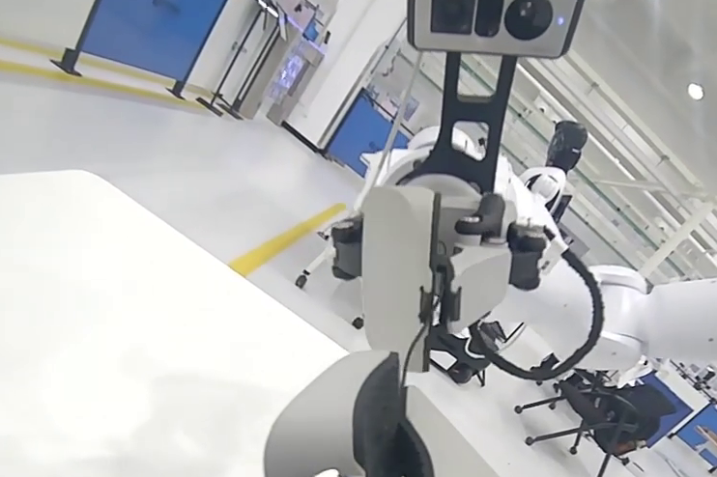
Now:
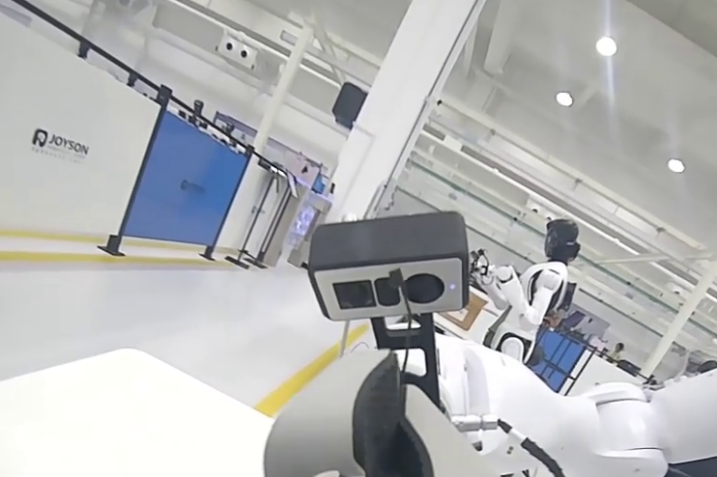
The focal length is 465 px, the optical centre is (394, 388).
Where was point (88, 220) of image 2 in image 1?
[42, 27]
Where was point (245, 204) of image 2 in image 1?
[226, 37]
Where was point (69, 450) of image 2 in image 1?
[10, 272]
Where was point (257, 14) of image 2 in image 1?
out of view
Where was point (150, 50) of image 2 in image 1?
out of view
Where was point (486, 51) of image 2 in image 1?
out of view
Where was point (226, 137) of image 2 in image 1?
out of view
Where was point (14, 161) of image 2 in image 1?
out of view
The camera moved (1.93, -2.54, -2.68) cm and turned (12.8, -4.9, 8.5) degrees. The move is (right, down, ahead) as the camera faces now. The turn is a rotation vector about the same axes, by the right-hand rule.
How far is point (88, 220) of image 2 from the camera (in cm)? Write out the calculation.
Same point in image 1: (42, 27)
Lens distortion: too large to triangulate
Depth by eye ≈ 272.7 cm
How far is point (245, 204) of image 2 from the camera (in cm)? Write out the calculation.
Same point in image 1: (226, 37)
Lens distortion: too large to triangulate
Depth by eye ≈ 426.9 cm
